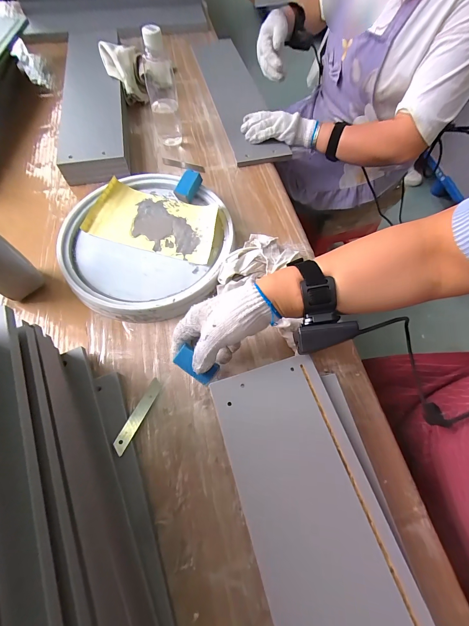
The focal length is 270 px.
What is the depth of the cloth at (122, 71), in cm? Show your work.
Endpoints: (119, 44), (128, 103)
True span ≈ 14.4 cm
Span in pixels = √((128 - 119)² + (103 - 44)²) = 60 px
Depth = focal length · true span / span in pixels = 270 · 14.4 / 60 = 64.8 cm
